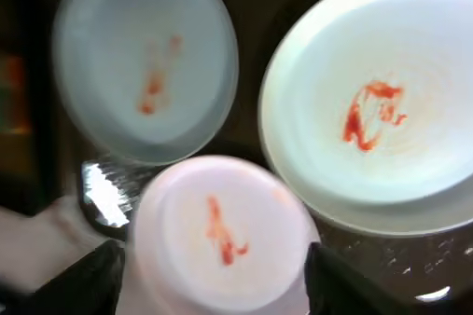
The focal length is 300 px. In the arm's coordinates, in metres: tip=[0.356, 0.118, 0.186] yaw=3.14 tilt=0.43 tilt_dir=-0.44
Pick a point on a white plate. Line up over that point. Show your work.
White plate: at (145, 48)
Spot straight below the gripper: (293, 139)
Offset right in the image: about -0.143 m
Offset up in the image: about 0.076 m
Image right, in the arm's axes = (cos(yaw), sin(yaw)) = (cos(3.14), sin(3.14)) = (-1.000, 0.002)
Image up, in the arm's axes = (-sin(yaw), cos(yaw)) = (-0.002, -1.000)
Move = offset right * image right + offset up * image up = -0.143 * (-1.000, 0.002) + 0.076 * (-0.002, -1.000) = (0.143, -0.076) m
New position = tip + move = (0.356, 0.118) + (0.143, -0.076) = (0.499, 0.042) m
Distance to move = sqrt(0.143^2 + (-0.076)^2) = 0.162 m
Lined up already (within 0.02 m)? 0.162 >= 0.02, so no
